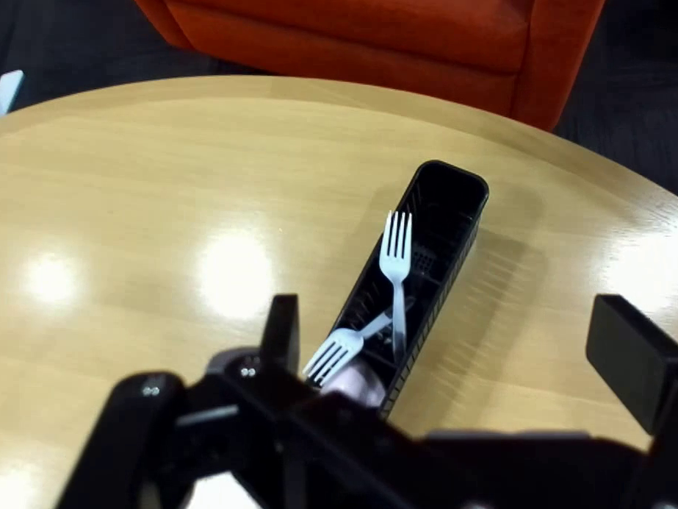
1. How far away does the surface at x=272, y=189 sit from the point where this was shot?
That's 60.1 centimeters.
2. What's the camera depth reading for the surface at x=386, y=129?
About 59.5 centimeters.
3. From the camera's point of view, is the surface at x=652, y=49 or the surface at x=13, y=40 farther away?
The surface at x=13, y=40 is deeper.
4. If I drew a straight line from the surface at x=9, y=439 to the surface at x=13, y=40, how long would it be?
Estimated: 133.8 centimeters.
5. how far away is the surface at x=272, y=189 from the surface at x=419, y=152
Somewhere around 16.6 centimeters.
